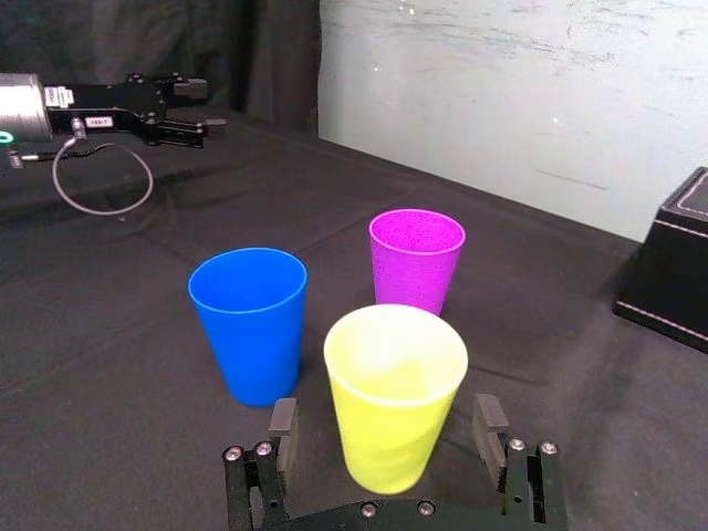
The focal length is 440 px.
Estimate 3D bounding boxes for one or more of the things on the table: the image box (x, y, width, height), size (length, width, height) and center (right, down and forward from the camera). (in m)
- yellow cup: [324, 304, 144, 190]; [0.063, 0.061, 0.085]; [0.018, 0.072, 0.214] m

